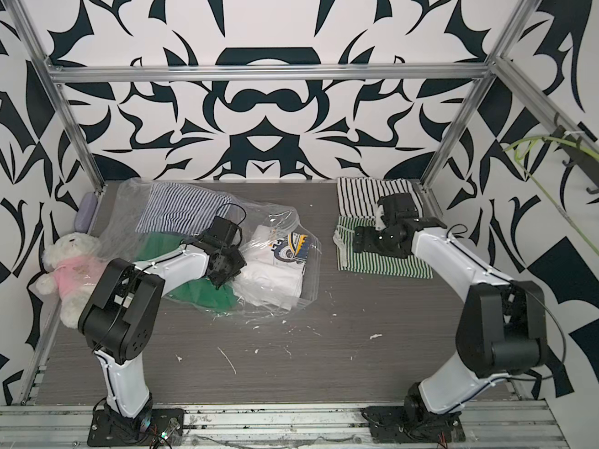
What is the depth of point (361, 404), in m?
0.787
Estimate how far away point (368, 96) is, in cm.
102.5
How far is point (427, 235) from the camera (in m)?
0.628
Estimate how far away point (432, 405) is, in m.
0.630
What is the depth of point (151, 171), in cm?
123.9
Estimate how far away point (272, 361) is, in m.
0.850
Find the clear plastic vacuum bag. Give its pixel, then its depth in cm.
(282, 272), 97.7 cm
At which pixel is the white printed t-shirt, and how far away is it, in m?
(273, 272), 0.982 m
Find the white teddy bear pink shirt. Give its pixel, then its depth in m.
(72, 262), 0.918 m
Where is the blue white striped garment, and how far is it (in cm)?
(168, 207), 105.7 cm
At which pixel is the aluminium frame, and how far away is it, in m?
(458, 447), 0.728 m
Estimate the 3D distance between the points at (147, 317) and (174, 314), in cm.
40.8
